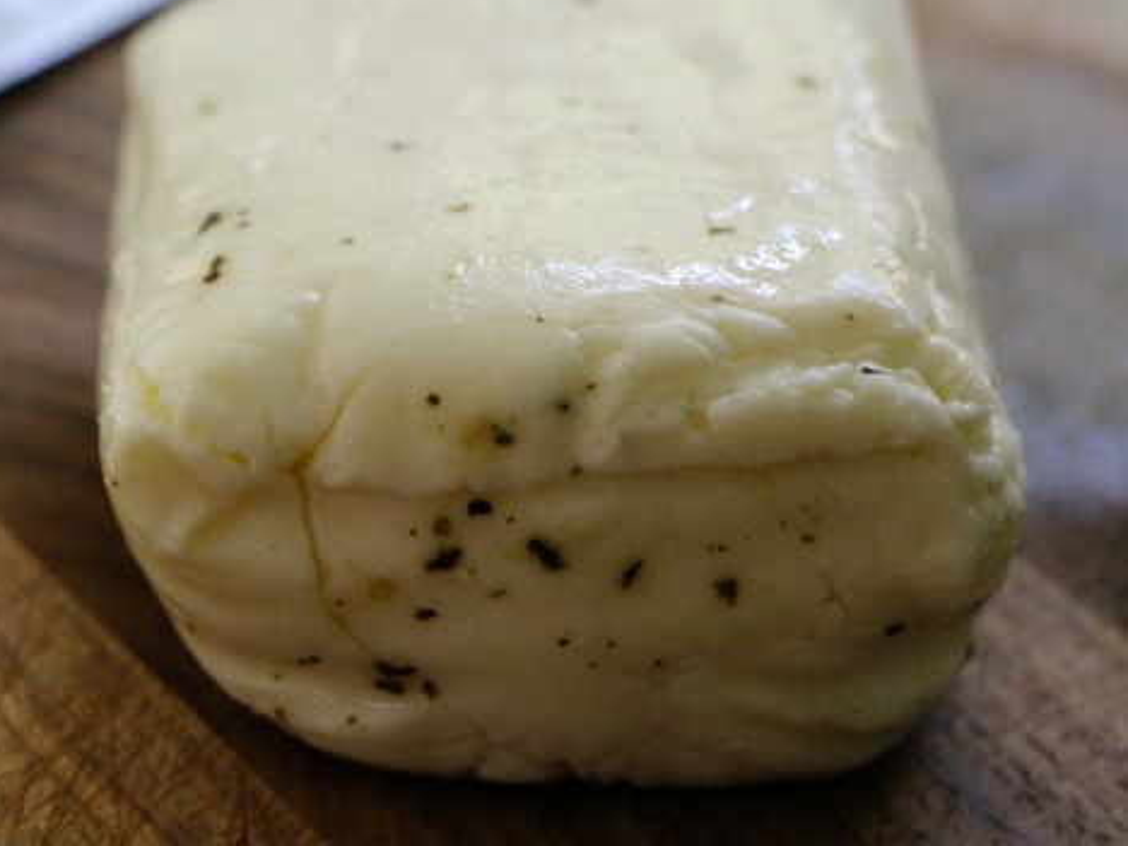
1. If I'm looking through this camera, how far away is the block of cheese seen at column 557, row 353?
21.7 centimetres.
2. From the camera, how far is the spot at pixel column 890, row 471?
21.9 centimetres.
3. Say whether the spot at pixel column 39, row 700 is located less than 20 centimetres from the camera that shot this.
No.
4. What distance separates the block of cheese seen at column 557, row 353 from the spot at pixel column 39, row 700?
6.4 centimetres.
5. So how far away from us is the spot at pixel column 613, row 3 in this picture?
26.2 centimetres.
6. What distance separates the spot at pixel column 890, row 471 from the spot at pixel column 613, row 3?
6.5 centimetres.
